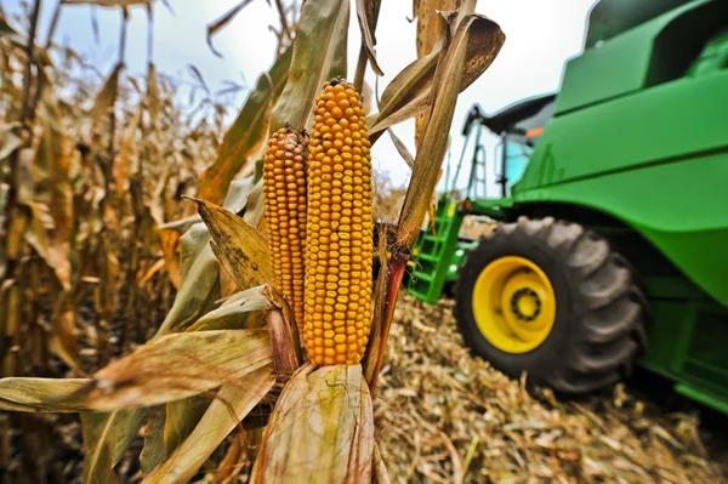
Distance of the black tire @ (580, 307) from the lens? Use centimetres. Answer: about 403.0 cm
